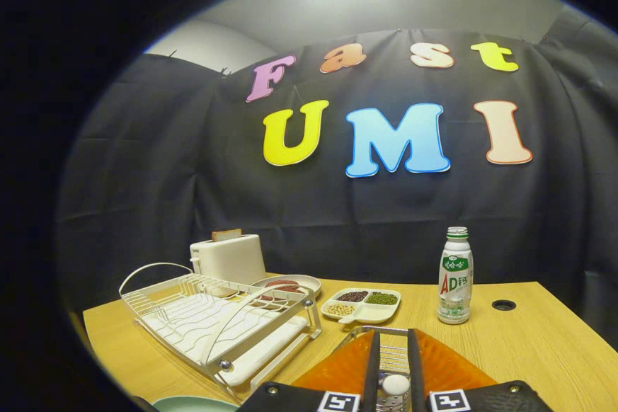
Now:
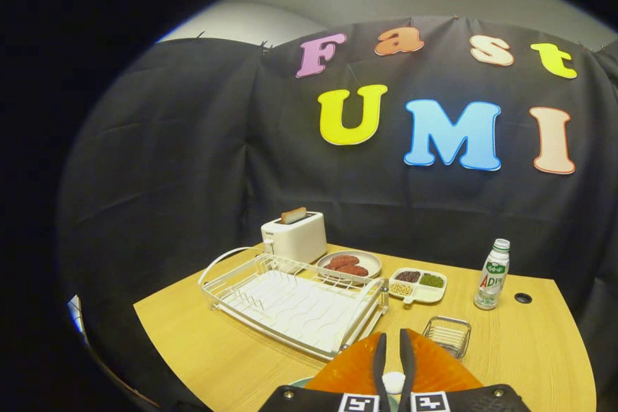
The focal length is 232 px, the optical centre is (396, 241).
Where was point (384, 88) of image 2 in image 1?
[326, 102]
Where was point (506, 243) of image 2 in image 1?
[462, 230]
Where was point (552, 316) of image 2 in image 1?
[548, 318]
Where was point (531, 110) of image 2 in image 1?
[476, 105]
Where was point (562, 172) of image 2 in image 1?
[518, 161]
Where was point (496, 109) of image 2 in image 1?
[438, 108]
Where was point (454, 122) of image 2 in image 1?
[395, 126]
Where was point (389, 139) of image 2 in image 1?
[331, 153]
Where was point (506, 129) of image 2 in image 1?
[452, 128]
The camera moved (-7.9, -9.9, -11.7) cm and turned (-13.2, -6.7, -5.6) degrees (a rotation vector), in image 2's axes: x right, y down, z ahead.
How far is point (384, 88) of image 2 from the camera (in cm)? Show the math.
Same point in image 1: (326, 102)
Lens distortion: too large to triangulate
Depth ≈ 66.3 cm
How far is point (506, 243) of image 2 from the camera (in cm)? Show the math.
Same point in image 1: (462, 230)
Lens distortion: too large to triangulate
Depth ≈ 46.4 cm
